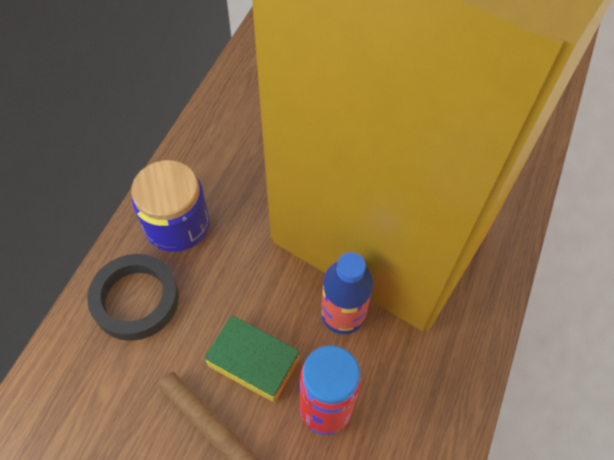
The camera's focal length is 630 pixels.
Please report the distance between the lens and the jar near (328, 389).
The depth is 595 mm.
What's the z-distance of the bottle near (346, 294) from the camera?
The depth is 686 mm.
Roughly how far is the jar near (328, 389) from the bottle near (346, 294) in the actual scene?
approx 123 mm
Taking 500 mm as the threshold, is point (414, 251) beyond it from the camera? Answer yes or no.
yes
